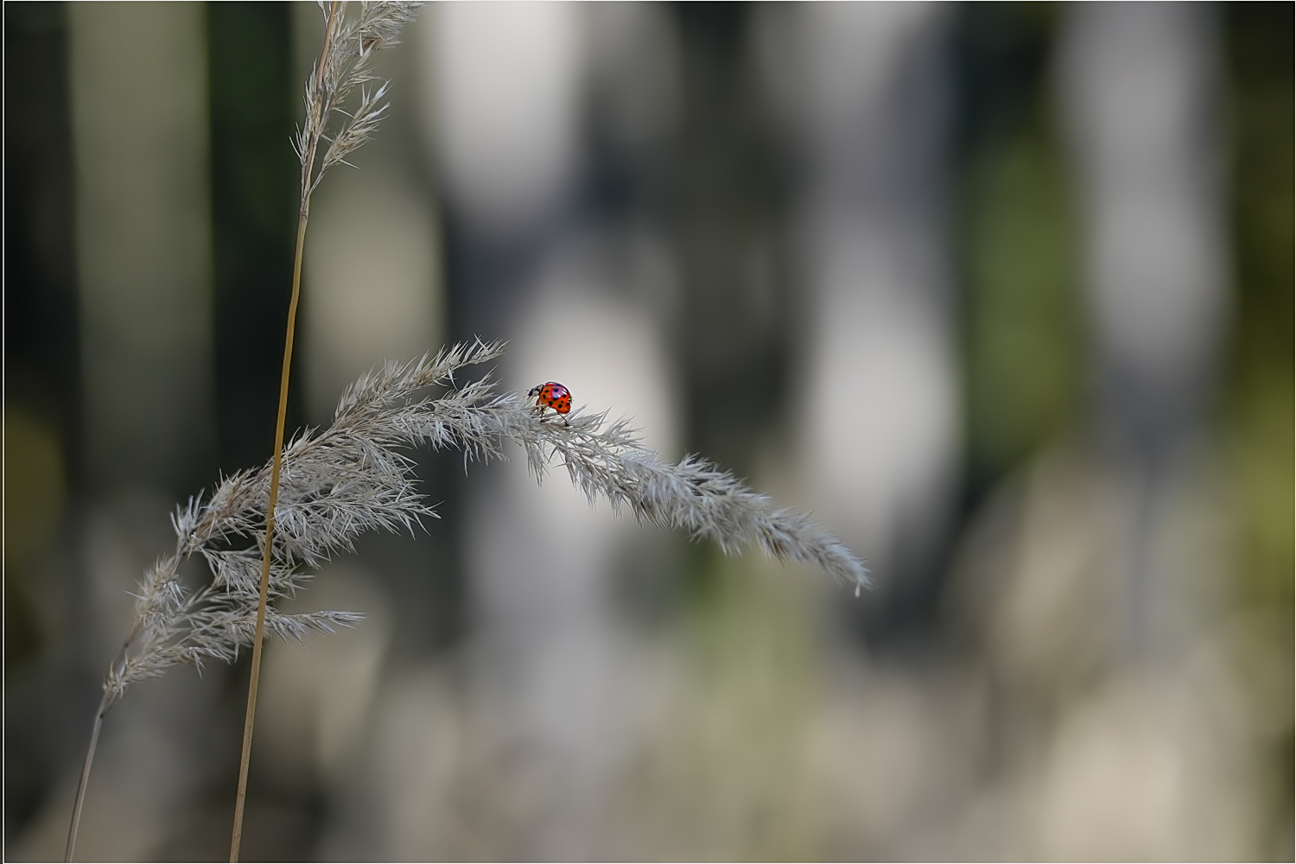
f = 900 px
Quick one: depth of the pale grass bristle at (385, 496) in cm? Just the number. 14.9
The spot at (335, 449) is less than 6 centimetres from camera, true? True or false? False.
